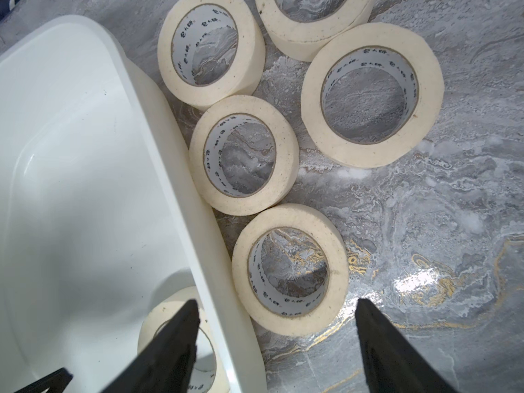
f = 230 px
1. If I add a logo on one half, which half keeps it off the part of the shallow off-white plastic storage box at (89, 231), left or right?
right
2. If you swept your gaze across the photo from one side edge to the other, which edge, left or right, should you start from to reach the shallow off-white plastic storage box at (89, 231) as early as possible?
left
